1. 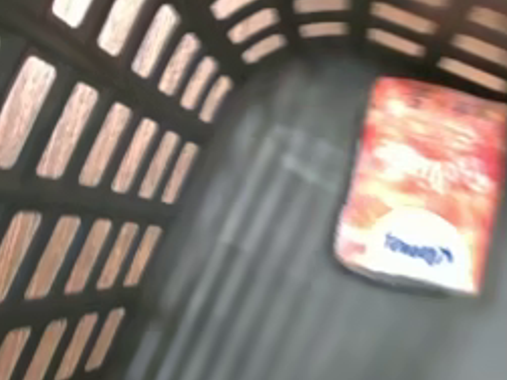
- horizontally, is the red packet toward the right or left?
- Right.
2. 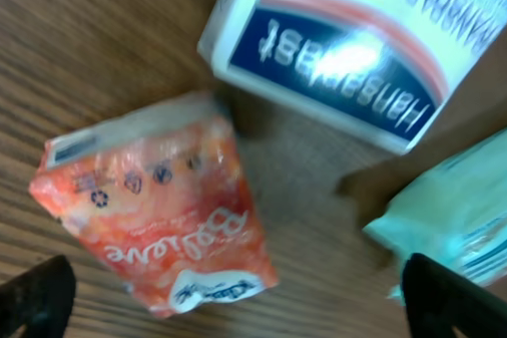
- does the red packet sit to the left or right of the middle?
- Left.
